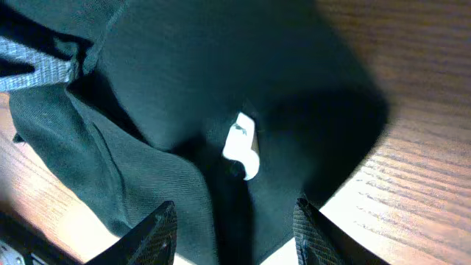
axial distance tip to the shirt near (169, 96) = 2.9 in
Up or down in image to aim the jaws at the shirt near (169, 96) = up
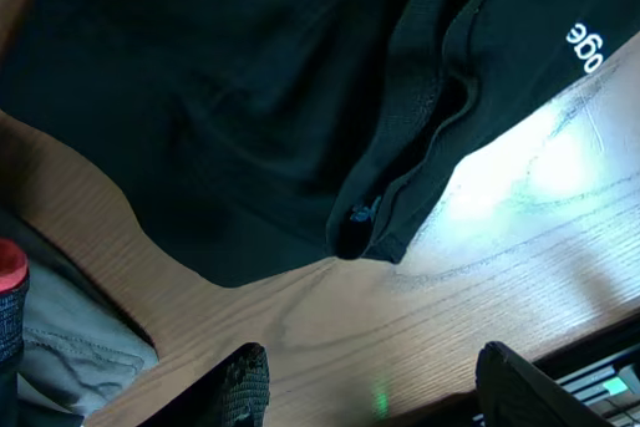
axial distance tip to the lettering near (584, 47) = 4.9 in
Up or down in image to aim the jaws at the lettering near (584, 47) = up
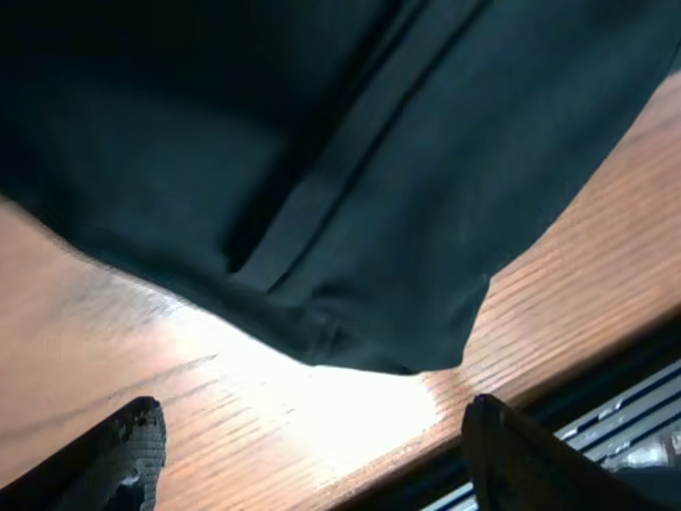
axial distance tip to the sleeve hem near (327, 270) = 2.9 in
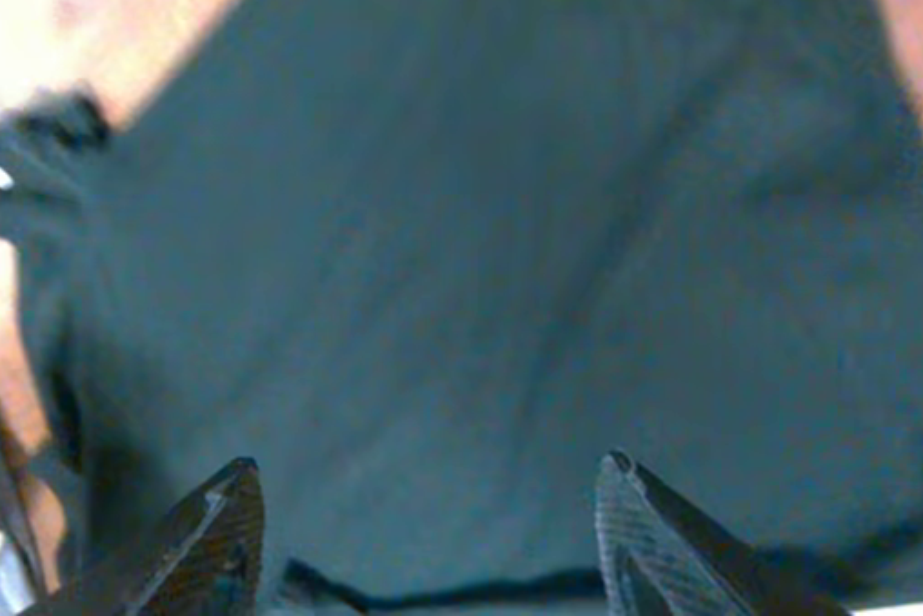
axial distance tip to the shirt near (467, 273) = 8.1 in
